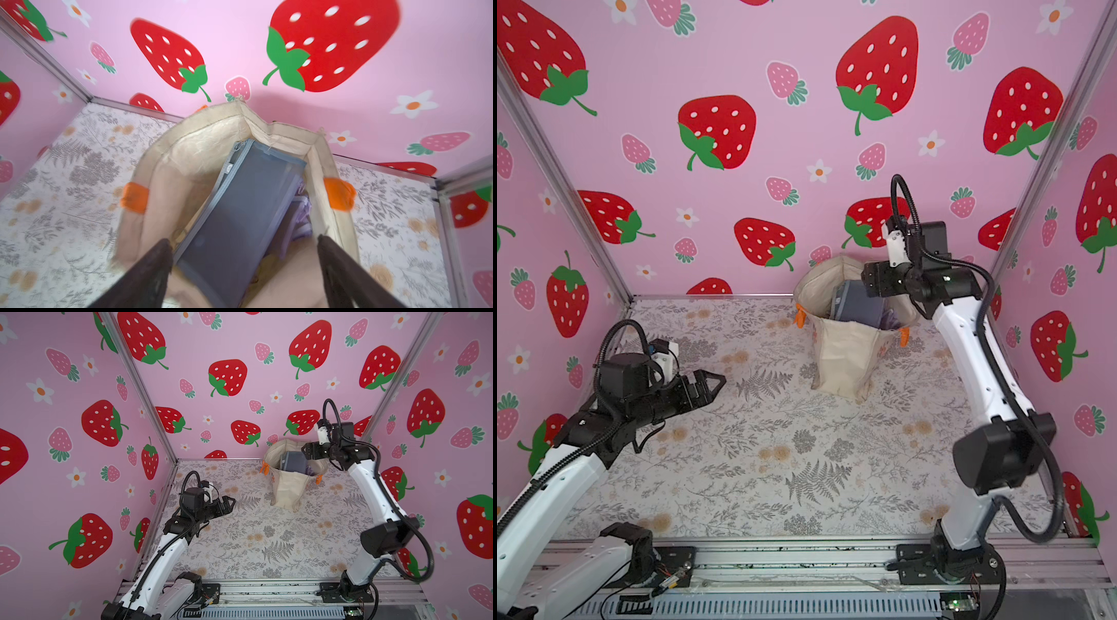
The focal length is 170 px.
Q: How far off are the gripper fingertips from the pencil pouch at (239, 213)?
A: 20.7 centimeters.
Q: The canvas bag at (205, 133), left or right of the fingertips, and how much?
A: Left: 7.2 centimeters.
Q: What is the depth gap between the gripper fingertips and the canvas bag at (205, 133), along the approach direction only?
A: 23.0 centimeters.
